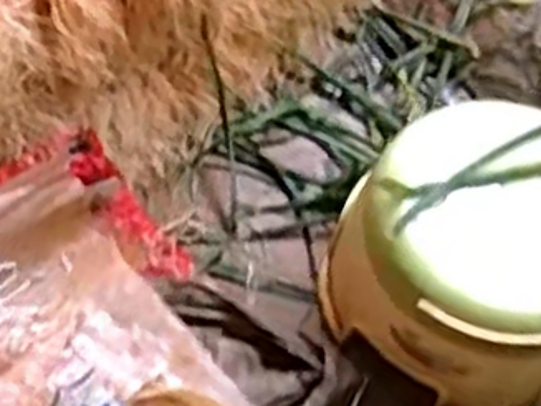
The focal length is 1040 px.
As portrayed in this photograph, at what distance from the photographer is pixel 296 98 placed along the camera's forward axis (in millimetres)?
1230

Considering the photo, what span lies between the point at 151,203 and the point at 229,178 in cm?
9.1

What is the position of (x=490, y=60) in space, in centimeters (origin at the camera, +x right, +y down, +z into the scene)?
(26.2, -17.0, 126.4)

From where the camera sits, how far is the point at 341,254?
1076 mm

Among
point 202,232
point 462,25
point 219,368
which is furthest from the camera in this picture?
point 462,25

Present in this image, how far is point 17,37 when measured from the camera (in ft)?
3.083

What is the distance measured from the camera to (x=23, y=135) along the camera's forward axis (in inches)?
39.71

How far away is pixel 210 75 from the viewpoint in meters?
1.167

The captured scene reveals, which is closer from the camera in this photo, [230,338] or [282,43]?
[230,338]

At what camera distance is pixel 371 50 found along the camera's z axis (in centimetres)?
128.1

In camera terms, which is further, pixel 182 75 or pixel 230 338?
pixel 182 75

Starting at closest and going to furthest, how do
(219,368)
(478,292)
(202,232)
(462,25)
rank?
(478,292), (219,368), (202,232), (462,25)

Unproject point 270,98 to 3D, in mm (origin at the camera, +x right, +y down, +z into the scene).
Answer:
(0, -122, 1218)

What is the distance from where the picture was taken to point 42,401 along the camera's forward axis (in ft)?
3.062

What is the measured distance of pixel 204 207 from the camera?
3.758ft

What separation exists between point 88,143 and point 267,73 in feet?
0.901

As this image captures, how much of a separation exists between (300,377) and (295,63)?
40.8cm

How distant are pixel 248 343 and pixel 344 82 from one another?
0.369 metres

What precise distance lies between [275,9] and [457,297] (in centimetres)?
43.4

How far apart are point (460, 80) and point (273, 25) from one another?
241 millimetres

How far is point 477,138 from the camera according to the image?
99.5 cm

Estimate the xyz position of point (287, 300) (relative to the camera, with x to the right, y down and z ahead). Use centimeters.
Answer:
(1.7, 10.4, 111.7)

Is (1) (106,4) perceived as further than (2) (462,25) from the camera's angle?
No
